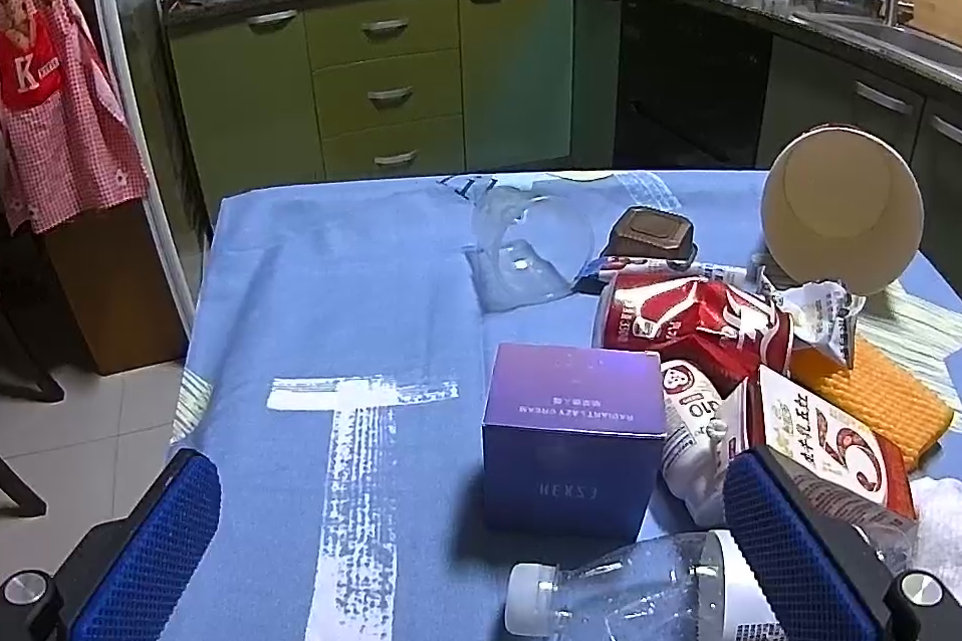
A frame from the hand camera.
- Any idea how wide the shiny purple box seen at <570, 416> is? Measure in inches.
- I'd estimate 3.0in.
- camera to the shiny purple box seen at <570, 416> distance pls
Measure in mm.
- Approximately 252mm.
